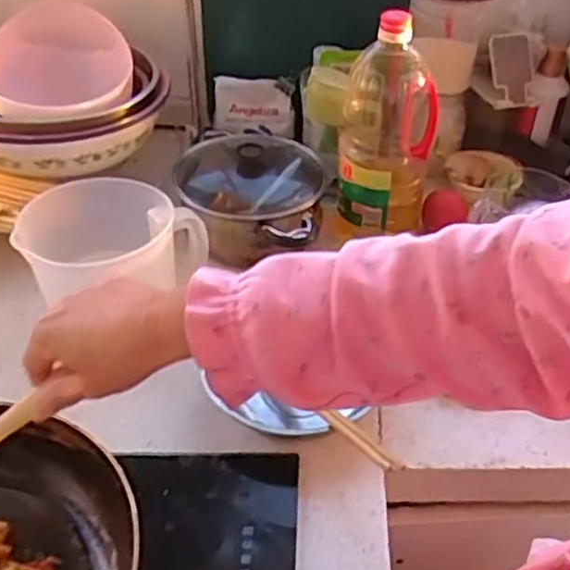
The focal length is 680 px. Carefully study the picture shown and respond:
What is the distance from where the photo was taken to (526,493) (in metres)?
0.66

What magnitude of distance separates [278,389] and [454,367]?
0.11 meters

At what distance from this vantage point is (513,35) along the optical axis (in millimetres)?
890

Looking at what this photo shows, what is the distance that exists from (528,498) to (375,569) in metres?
0.20

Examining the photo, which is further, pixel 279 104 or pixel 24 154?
pixel 279 104

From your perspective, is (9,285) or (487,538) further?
(9,285)

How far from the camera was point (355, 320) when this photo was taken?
0.38m

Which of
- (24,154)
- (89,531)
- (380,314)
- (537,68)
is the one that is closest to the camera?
(380,314)

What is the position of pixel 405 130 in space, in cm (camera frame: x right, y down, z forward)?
(14.8, -18.5, 80.6)

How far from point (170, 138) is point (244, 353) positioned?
0.71m

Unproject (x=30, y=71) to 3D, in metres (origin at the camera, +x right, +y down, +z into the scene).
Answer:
(-0.327, -0.281, 0.964)

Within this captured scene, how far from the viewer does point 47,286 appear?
2.206 ft

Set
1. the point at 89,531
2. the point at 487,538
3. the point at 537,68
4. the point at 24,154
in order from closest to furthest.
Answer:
the point at 89,531, the point at 487,538, the point at 24,154, the point at 537,68

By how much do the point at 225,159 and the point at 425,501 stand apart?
20.04 inches

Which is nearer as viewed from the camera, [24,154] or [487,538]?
[487,538]

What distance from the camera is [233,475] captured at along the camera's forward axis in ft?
2.03

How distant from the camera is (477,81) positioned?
94.9 cm

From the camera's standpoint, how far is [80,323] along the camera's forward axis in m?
0.44

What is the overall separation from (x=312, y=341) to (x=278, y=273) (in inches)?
1.79

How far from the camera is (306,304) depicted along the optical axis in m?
0.39

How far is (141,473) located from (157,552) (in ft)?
0.24

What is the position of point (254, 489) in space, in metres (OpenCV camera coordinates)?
(-0.024, 0.180, 0.613)

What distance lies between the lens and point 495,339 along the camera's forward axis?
0.36 m
